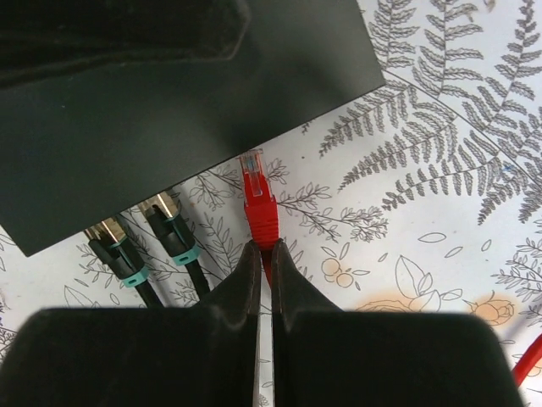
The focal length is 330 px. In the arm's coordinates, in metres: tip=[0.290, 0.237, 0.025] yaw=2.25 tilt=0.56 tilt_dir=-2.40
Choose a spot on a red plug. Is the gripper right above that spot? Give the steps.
Red plug: at (260, 203)
Where the gripper would land: (269, 240)
Error right in the picture ≈ -0.003 m
Error up in the picture ≈ 0.025 m
Picture right, in the arm's axes = (cos(yaw), sin(yaw)) = (cos(2.25), sin(2.25)) = (-0.628, 0.778)
Picture up, in the arm's axes = (-sin(yaw), cos(yaw)) = (-0.778, -0.628)
Move = error right × picture right + error up × picture up = -0.003 × (-0.628, 0.778) + 0.025 × (-0.778, -0.628) = (-0.018, -0.018) m
Goal = tip + move = (0.290, 0.237) + (-0.018, -0.018) = (0.272, 0.219) m
Length of the move = √((-0.018)² + (-0.018)²) = 0.025 m
Lined up (within 0.02 m)? 0.025 ≥ 0.02, so no
